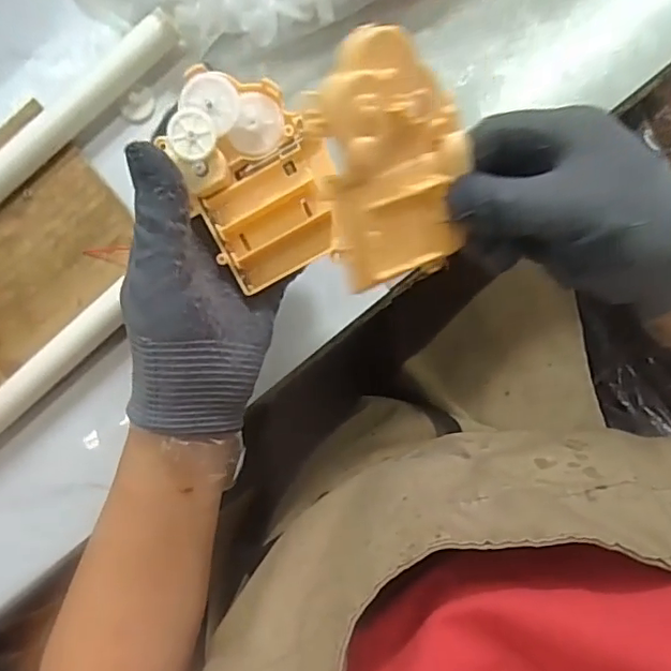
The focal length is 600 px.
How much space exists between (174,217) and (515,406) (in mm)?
333

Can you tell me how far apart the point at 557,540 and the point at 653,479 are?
0.080 m

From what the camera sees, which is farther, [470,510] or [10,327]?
[10,327]

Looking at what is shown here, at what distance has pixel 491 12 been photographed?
1.317ft

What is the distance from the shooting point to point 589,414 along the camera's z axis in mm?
496

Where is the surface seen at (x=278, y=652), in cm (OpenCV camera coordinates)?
(-2.1, 11.9, 20.9)

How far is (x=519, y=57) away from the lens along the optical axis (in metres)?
0.398

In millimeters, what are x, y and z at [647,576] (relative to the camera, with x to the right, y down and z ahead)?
(103, 80, 191)

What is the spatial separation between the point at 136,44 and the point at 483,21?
211mm

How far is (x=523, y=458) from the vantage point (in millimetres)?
264

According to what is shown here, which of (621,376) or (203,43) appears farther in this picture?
(621,376)

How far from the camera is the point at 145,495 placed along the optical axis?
0.285 m

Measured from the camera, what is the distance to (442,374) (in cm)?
51.5

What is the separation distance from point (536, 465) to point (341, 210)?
0.137 m

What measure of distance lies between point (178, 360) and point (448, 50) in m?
0.265

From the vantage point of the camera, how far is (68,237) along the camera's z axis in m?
0.379

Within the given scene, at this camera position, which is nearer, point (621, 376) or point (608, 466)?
point (608, 466)

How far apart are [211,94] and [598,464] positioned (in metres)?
0.238

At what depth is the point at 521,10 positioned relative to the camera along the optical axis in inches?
15.84

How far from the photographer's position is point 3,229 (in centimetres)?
37.8

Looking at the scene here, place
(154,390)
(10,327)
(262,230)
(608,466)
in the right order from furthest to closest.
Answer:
(10,327), (262,230), (154,390), (608,466)

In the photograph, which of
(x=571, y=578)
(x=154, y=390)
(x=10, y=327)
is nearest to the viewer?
(x=571, y=578)

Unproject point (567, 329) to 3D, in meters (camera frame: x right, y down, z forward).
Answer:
(0.189, -0.002, 0.498)
